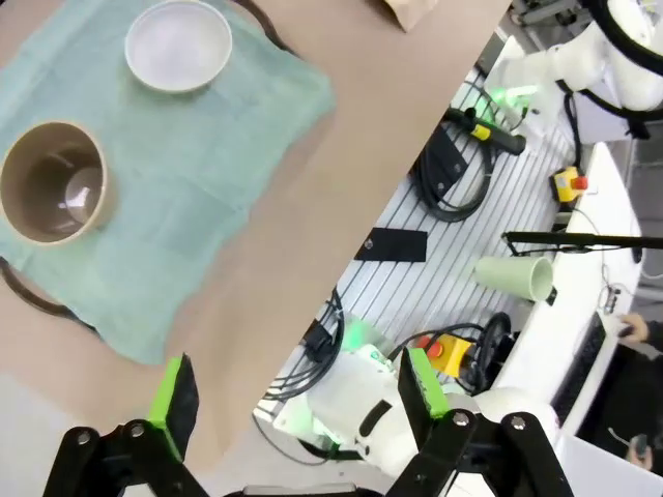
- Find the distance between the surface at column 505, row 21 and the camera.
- 72 in
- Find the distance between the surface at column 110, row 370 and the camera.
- 14 in
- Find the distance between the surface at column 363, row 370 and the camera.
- 22 in
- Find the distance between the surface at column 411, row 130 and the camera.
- 20 in
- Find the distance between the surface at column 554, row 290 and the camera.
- 32 in
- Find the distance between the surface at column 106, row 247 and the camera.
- 14 in
